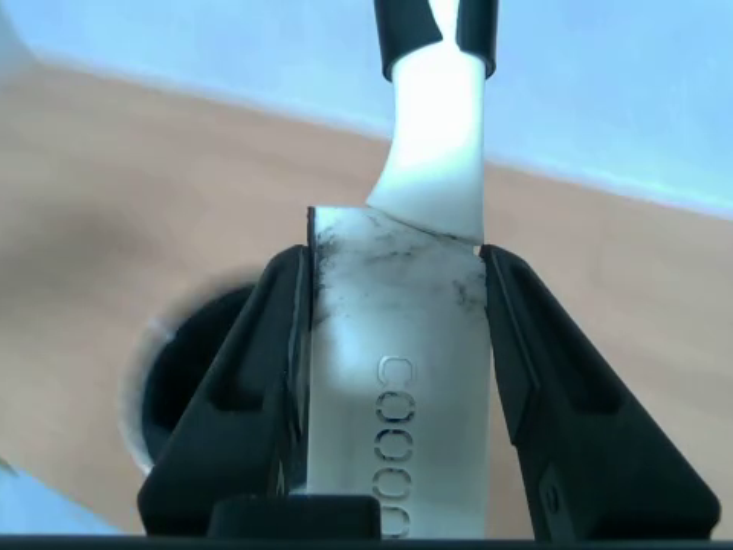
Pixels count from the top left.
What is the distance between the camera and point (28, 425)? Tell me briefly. The picture puts point (28, 425) at a depth of 0.500 meters.
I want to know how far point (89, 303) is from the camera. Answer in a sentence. From where the picture was taken, point (89, 303) is about 0.611 meters away.
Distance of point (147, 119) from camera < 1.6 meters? Yep.
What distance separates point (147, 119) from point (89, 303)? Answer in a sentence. The segment joining point (147, 119) and point (89, 303) has a length of 0.382 meters.
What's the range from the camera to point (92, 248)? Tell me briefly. Point (92, 248) sits 0.680 meters from the camera.
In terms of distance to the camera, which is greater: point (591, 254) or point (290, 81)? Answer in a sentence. Between point (591, 254) and point (290, 81), the object deeper in the scene is point (290, 81).
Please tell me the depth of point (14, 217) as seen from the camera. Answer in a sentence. In this image, the depth of point (14, 217) is roughly 0.743 meters.
